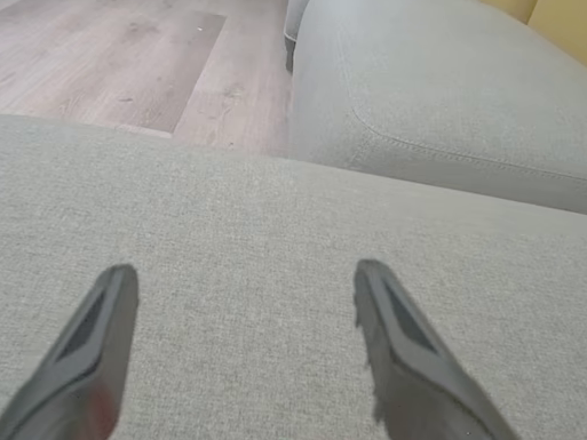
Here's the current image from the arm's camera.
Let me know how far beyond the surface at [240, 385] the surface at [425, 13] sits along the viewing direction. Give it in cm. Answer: 98.2
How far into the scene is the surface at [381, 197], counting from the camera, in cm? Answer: 44.5
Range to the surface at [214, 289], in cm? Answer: 29.8
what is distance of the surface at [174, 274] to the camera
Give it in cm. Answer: 30.2
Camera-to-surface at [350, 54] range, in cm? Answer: 91.9
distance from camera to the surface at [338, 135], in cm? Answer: 72.6
